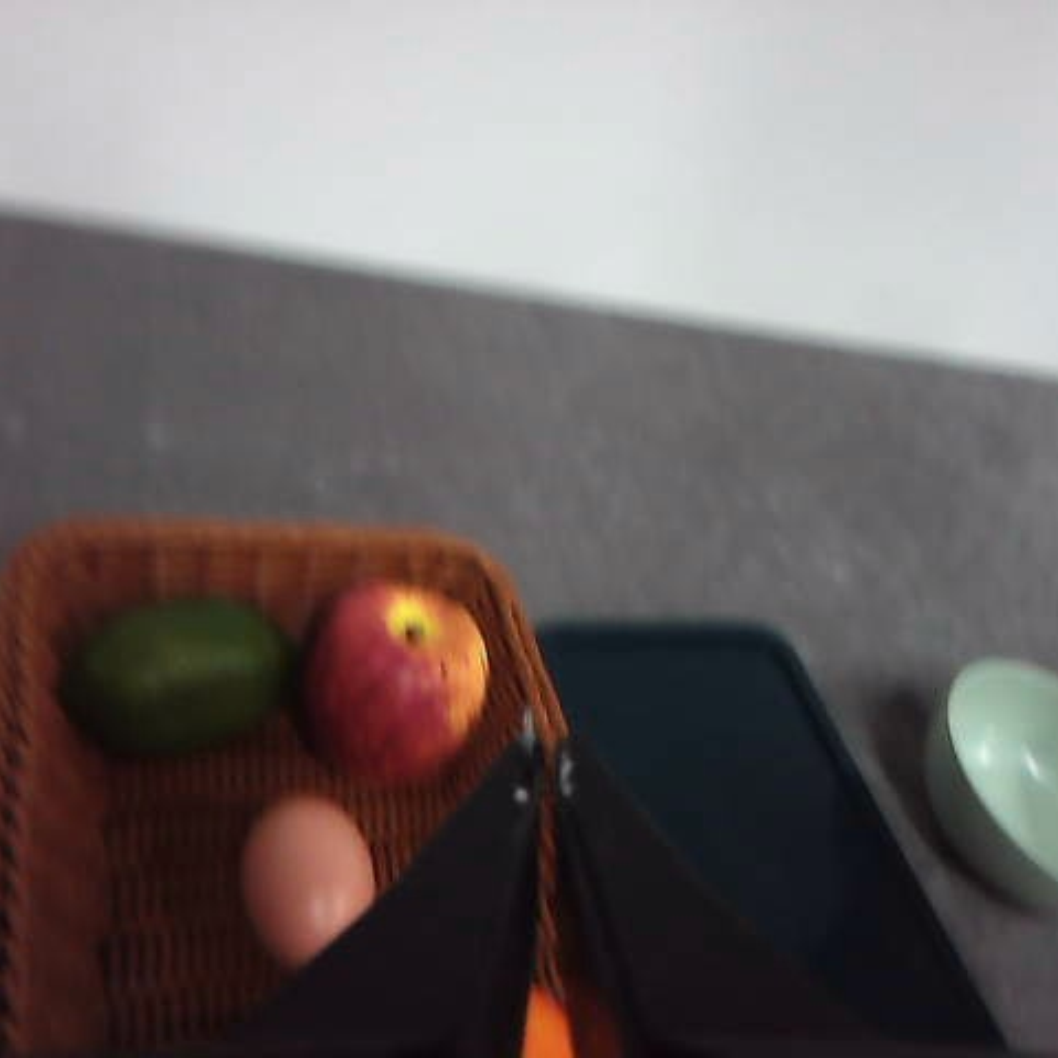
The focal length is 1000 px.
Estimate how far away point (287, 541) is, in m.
0.413
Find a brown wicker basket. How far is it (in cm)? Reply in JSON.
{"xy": [113, 942], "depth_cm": 33.0}
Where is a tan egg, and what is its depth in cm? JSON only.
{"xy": [309, 871], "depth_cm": 33.1}
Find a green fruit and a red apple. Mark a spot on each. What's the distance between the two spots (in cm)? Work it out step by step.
Green fruit: at (177, 677), depth: about 35.1 cm
Red apple: at (397, 666), depth: about 36.5 cm
Offset across the image: about 7.5 cm
Depth offset = 36.5 - 35.1 = 1.4 cm
Distance = sqrt(offset across the image^2 + depth offset^2) = sqrt(7.5^2 + 1.4^2) = 7.6 cm
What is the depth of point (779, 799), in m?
0.489
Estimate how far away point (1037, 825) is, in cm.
55.4
